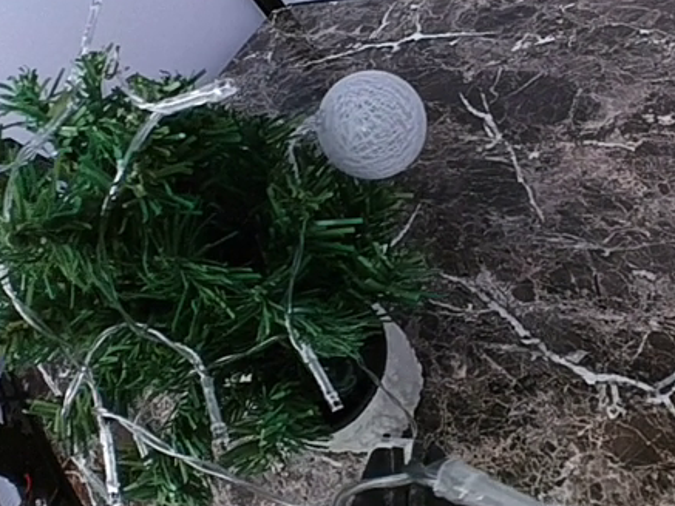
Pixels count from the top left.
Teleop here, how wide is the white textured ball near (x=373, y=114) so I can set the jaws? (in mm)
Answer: 48 mm
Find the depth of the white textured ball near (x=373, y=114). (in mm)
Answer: 228 mm
